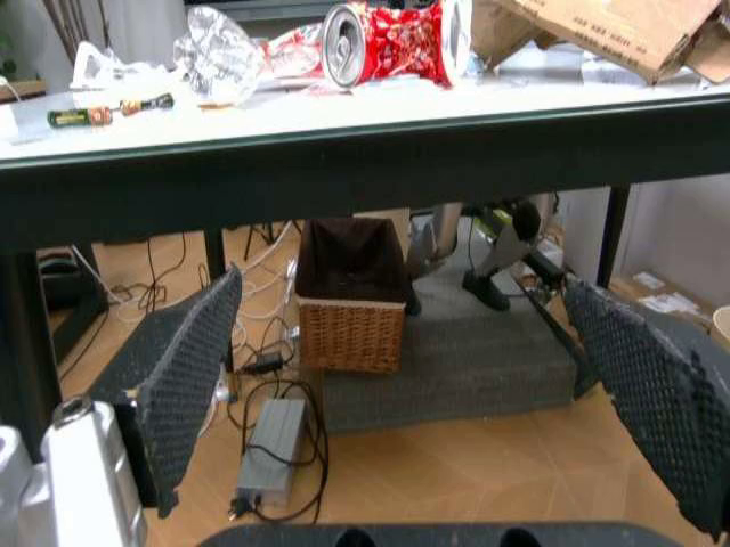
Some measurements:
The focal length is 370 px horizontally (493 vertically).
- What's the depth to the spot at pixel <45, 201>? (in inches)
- 8.5 in
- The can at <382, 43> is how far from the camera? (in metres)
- 0.325 m
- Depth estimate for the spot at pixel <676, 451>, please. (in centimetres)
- 8.1 cm
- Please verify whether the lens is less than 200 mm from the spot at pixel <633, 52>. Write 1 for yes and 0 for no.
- 0
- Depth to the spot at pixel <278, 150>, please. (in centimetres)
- 21.8 cm
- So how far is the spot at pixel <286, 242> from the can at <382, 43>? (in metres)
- 1.885 m
